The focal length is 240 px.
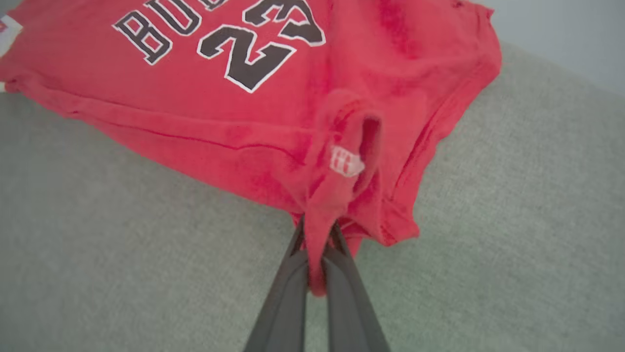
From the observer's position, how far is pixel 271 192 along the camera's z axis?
0.132 m

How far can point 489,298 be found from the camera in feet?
0.457

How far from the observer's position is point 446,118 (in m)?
0.155

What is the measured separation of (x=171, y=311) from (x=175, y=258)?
0.102 ft

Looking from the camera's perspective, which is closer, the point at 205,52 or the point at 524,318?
the point at 524,318

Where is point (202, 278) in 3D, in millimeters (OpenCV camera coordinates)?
(-67, 64, 147)

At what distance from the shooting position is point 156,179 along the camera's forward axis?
0.544 ft

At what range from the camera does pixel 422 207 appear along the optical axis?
15.5cm

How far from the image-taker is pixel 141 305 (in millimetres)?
146

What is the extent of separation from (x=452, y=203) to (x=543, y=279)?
69mm

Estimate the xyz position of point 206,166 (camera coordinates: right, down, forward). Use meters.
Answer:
(-0.062, -0.005, 0.142)

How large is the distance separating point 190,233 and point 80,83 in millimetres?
137

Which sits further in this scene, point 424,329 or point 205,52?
point 205,52

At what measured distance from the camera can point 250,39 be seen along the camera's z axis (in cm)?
17.4

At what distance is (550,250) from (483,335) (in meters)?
0.070

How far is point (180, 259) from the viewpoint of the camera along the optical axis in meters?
0.151

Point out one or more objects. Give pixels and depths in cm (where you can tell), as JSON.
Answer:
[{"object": "garment", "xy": [244, 97], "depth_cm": 15.9}, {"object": "small white tag", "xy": [345, 161]}]
